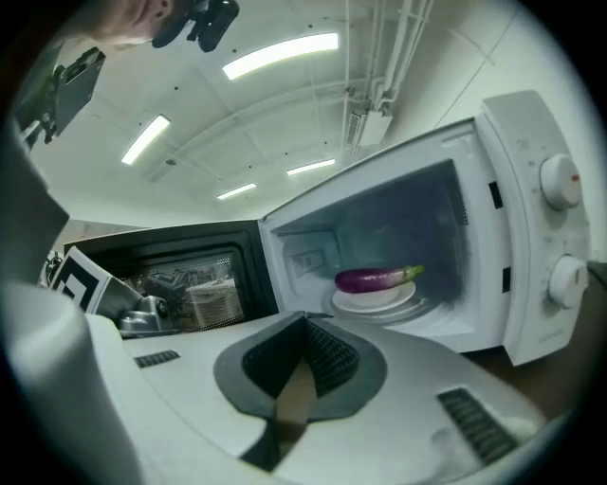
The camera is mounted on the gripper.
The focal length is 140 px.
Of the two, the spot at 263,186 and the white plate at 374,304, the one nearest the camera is the white plate at 374,304.
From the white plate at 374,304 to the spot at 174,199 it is 5.2 m.
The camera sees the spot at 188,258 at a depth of 0.2 m.
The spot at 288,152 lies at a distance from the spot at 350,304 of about 3.8 m.
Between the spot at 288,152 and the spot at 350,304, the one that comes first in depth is the spot at 350,304.
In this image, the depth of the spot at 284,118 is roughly 2.2 m.
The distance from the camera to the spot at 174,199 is 3.3 m.
